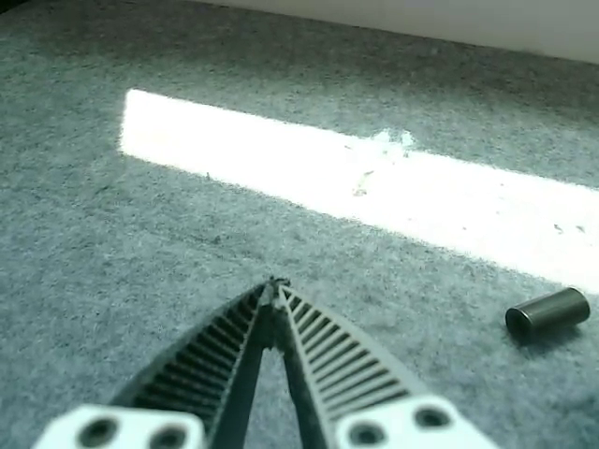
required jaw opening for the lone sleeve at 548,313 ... 0.016 m
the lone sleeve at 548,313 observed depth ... 0.199 m
